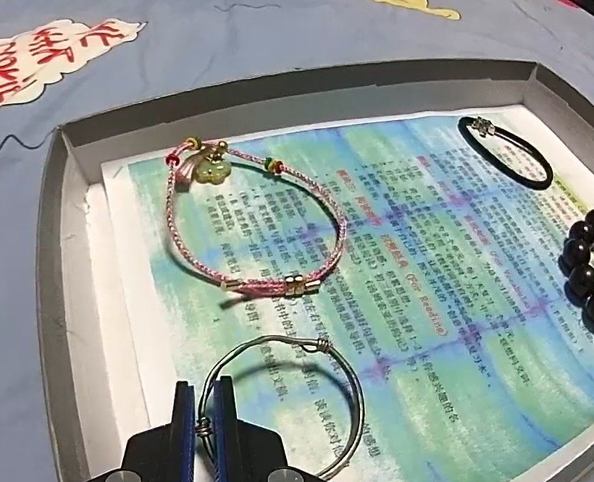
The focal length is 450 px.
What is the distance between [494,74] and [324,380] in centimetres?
22.2

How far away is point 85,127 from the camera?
0.172m

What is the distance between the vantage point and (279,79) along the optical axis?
20.0 centimetres

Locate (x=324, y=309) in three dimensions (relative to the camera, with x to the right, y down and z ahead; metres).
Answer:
(0.010, 0.024, 0.155)

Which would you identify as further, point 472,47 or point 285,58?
point 472,47

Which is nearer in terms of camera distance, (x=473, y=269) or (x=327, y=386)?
(x=327, y=386)

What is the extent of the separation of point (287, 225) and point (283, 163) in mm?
39

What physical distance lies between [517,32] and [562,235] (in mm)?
352

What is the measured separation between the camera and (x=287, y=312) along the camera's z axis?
0.500 feet

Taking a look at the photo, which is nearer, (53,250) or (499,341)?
(53,250)

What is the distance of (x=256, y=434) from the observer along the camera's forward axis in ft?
0.295

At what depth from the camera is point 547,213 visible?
0.675ft

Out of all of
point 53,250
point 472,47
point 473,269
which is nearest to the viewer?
point 53,250

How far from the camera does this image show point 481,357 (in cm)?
14.7

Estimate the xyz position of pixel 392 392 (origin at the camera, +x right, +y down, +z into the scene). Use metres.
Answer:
(0.032, 0.047, 0.136)

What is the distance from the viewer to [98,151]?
181 millimetres

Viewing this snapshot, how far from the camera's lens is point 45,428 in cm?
11.0

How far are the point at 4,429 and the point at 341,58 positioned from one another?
11.51 inches

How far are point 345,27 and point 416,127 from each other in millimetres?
154

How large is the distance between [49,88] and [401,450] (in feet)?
0.890

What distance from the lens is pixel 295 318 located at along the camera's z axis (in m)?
0.151

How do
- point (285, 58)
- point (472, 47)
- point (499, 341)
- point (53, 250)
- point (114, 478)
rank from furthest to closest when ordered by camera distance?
1. point (472, 47)
2. point (285, 58)
3. point (499, 341)
4. point (53, 250)
5. point (114, 478)

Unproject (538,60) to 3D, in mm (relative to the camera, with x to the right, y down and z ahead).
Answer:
(250, -183, 377)
